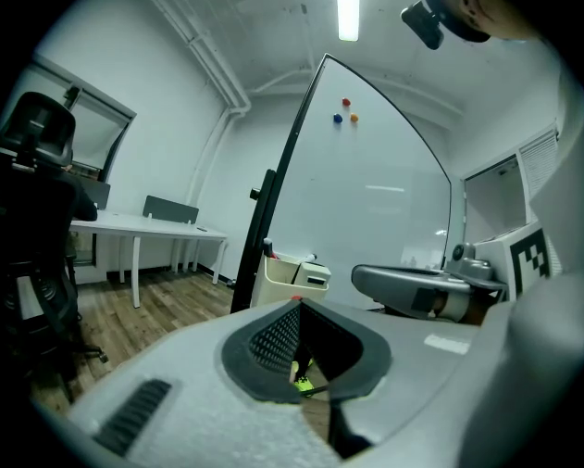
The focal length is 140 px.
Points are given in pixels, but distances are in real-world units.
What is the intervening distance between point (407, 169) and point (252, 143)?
2.142 metres

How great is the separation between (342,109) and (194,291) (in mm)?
2144

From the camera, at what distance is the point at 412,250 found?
0.478 metres

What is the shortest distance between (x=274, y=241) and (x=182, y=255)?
2.343 metres

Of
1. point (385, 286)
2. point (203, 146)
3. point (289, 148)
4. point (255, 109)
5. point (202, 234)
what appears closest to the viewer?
point (385, 286)

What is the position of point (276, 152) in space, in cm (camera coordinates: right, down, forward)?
(-22.8, -116.2, 181.4)

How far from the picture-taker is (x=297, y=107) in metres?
1.760

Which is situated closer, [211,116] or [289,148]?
[289,148]

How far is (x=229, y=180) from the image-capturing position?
1.945 m

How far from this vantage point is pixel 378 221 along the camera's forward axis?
391 mm

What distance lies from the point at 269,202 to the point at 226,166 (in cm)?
218.9

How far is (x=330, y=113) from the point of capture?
312 mm

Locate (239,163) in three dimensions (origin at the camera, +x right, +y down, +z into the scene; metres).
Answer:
(-0.806, -1.070, 1.921)

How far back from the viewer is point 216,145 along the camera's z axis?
6.190 feet

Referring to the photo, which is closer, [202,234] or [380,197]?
[380,197]

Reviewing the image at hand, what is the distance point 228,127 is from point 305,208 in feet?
8.616

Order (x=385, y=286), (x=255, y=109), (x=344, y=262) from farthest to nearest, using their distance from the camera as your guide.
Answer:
(x=255, y=109), (x=344, y=262), (x=385, y=286)

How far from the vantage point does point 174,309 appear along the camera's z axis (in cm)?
106.2

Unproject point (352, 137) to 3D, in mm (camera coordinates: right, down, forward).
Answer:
(174, -280, 337)

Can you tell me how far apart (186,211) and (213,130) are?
133.2 cm

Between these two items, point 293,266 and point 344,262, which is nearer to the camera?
point 293,266

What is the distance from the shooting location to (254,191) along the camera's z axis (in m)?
0.275

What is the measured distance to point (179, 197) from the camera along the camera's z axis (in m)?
1.635
